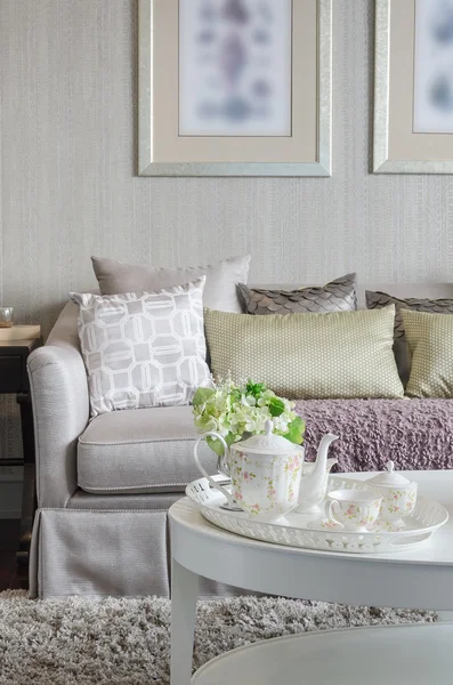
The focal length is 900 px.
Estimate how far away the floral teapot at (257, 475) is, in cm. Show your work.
Endpoints: (195, 463), (327, 463)
Actual size ≈ 22.2 cm
Size in the image = 327 − 195 = 132 px
Depth = focal length × actual size ÷ size in the image = 900 × 22.2 ÷ 132 = 151.4 cm
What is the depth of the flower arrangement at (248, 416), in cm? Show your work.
Endpoints: (193, 419), (300, 416)
Actual size ≈ 19.6 cm
Size in the image = √((300 − 193)² + (419 − 416)²) = 107 px
Depth = focal length × actual size ÷ size in the image = 900 × 19.6 ÷ 107 = 164.9 cm
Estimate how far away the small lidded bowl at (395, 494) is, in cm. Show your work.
Endpoints: (375, 475), (411, 514)
Actual size ≈ 9.0 cm
Size in the image = √((411 − 375)² + (514 − 475)²) = 53 px
Depth = focal length × actual size ÷ size in the image = 900 × 9.0 ÷ 53 = 152.8 cm
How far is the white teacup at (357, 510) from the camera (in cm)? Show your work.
Endpoints: (325, 508), (380, 508)
Actual size ≈ 8.8 cm
Size in the image = 380 − 325 = 55 px
Depth = focal length × actual size ÷ size in the image = 900 × 8.8 ÷ 55 = 144.0 cm
